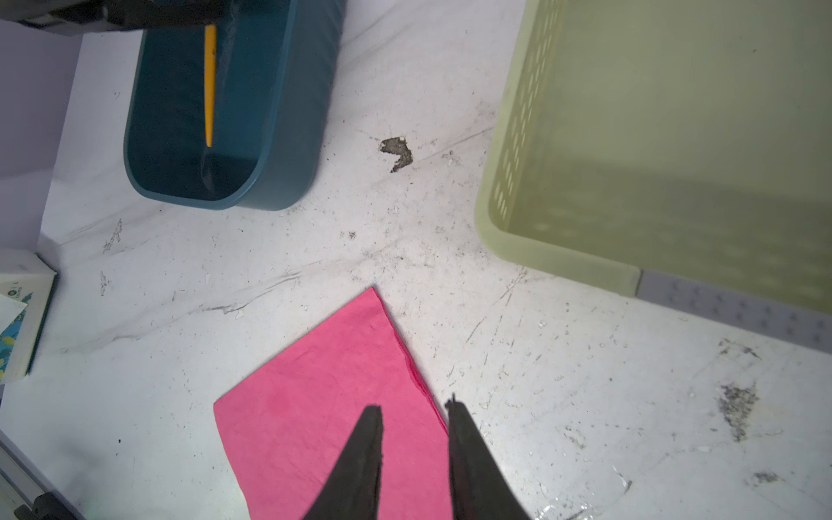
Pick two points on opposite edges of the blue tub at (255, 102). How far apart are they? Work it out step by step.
Actual size ≈ 16.6 cm
Edge pixels: (134, 81), (326, 112)
Size in pixels = √((326 - 134)² + (112 - 81)²) = 194 px
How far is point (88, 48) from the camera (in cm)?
40.7
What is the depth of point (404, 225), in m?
0.23
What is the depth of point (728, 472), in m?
0.16
